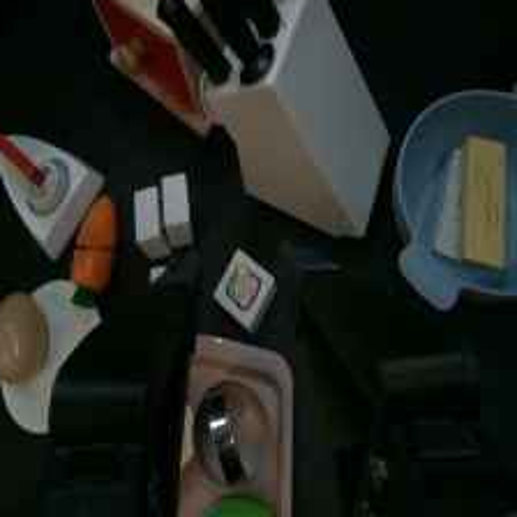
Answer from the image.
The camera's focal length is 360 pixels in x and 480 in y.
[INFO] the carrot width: 4 centimetres
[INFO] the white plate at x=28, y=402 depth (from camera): 33 centimetres
